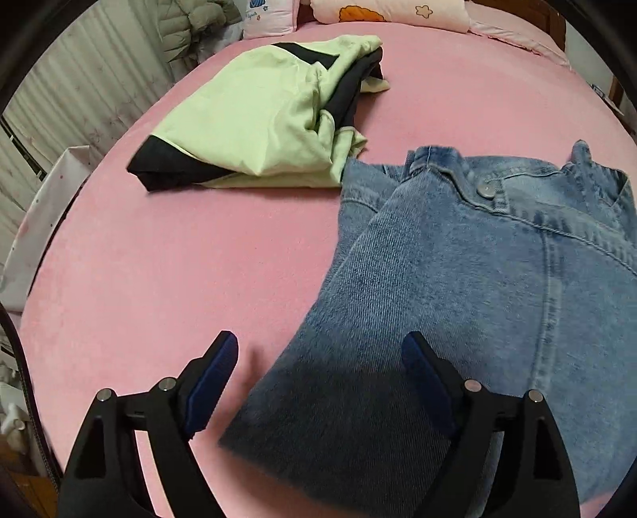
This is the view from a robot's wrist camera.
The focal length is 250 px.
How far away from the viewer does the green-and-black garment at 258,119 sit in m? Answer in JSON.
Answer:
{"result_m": 0.162}
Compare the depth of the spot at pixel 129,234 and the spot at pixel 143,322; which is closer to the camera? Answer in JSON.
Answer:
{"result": "spot at pixel 143,322"}
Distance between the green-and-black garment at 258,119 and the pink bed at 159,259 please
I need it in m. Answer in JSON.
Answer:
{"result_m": 0.140}
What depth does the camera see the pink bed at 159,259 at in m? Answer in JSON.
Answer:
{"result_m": 0.177}
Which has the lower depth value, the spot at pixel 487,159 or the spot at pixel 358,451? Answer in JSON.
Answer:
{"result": "spot at pixel 358,451"}
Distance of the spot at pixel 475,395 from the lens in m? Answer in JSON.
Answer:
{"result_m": 0.060}
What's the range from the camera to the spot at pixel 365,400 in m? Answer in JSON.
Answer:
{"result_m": 0.099}
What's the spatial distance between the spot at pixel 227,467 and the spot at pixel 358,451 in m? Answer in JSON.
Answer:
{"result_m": 0.082}
